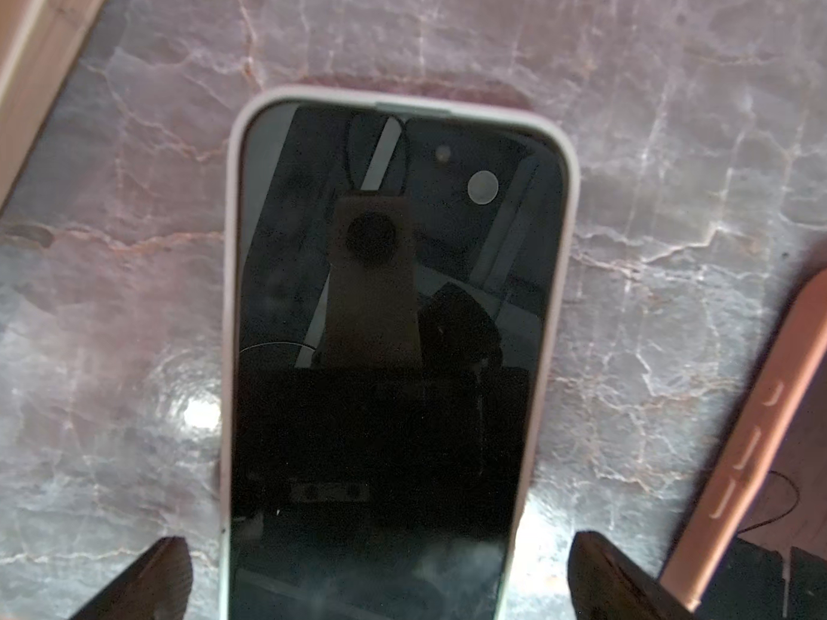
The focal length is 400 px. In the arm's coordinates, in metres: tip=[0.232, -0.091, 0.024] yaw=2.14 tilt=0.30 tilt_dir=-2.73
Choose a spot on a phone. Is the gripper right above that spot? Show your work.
Phone: pixel (401, 204)
Spot straight below the gripper: (378, 527)
Error right in the picture ≈ 0.007 m
Error up in the picture ≈ 0.075 m
Picture right, in the arm's axes = (cos(yaw), sin(yaw)) = (cos(2.14), sin(2.14)) = (-0.539, 0.842)
Picture up, in the arm's axes = (-sin(yaw), cos(yaw)) = (-0.842, -0.539)
Move = error right × picture right + error up × picture up = 0.007 × (-0.539, 0.842) + 0.075 × (-0.842, -0.539) = (-0.067, -0.035) m
Goal = tip + move = (0.232, -0.091) + (-0.067, -0.035) = (0.165, -0.126) m
Length of the move = √((-0.067)² + (-0.035)²) = 0.076 m
Lined up (within 0.02 m)? 0.076 ≥ 0.02, so no
